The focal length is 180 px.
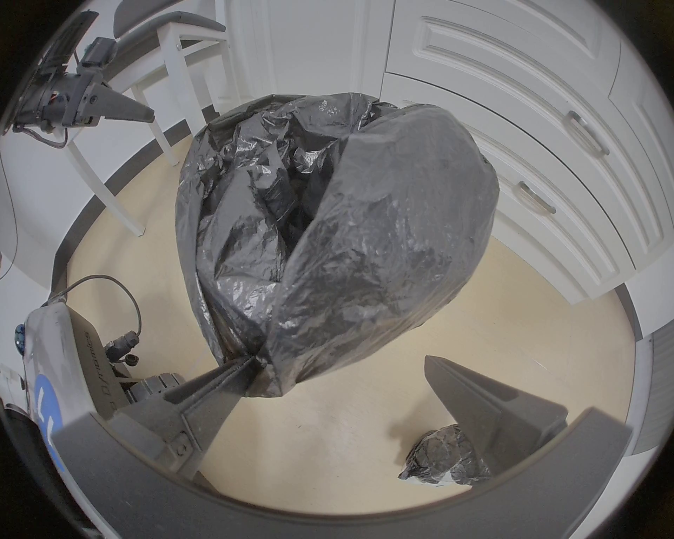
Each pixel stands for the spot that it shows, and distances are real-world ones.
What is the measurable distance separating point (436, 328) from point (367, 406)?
0.18 meters

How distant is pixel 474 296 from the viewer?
0.32m

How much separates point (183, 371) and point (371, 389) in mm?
340

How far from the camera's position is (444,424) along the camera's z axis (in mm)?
222

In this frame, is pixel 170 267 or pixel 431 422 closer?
pixel 431 422

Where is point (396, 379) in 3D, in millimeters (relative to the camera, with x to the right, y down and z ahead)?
(97, 178, 261)

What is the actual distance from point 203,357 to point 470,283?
0.56 m

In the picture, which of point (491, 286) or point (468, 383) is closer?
point (468, 383)

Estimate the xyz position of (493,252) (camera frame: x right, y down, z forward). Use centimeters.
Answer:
(39.4, -4.3, 37.1)

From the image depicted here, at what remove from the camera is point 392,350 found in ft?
0.93

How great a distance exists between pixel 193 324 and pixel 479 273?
609mm

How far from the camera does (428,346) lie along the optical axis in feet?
0.93

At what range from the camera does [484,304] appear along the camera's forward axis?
1.034 ft

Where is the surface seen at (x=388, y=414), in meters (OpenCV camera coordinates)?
(0.082, 0.228, 0.236)

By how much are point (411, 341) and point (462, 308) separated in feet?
0.43

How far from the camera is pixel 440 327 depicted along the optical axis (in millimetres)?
298

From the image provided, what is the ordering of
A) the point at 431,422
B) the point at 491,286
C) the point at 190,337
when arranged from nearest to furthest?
1. the point at 431,422
2. the point at 190,337
3. the point at 491,286

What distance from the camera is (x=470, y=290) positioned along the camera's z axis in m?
0.33

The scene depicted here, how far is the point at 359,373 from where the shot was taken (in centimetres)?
26.6

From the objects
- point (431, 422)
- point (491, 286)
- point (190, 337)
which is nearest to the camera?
point (431, 422)

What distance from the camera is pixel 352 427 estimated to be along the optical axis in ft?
0.74

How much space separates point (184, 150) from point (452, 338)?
1145mm

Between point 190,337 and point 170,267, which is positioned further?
point 170,267
